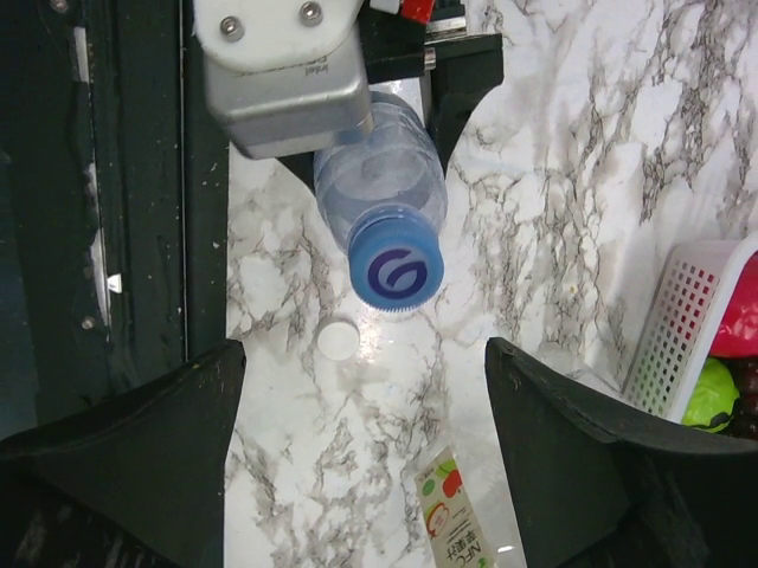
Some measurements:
The camera sees the blue cap at column 393, row 255 at a depth of 6 inches.
Along the camera's viewing axis, the bottle at column 380, row 186 is 7 inches out.
The distance from the white cap at column 338, row 340 to the blue cap at column 393, row 255 is 11 inches.
The camera is separated from the white cap at column 338, row 340 by 17 inches.
